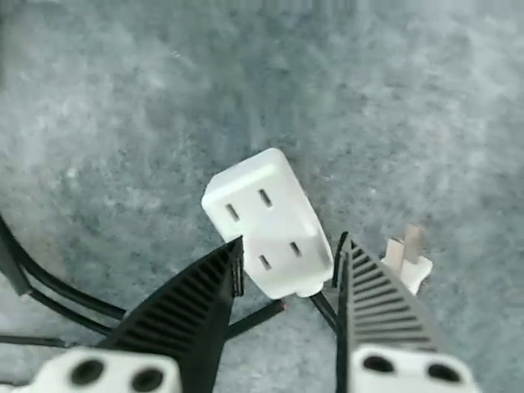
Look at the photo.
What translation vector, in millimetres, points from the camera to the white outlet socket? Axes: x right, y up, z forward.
(0, -6, 120)
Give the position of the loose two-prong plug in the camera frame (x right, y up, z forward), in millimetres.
(56, -24, 142)
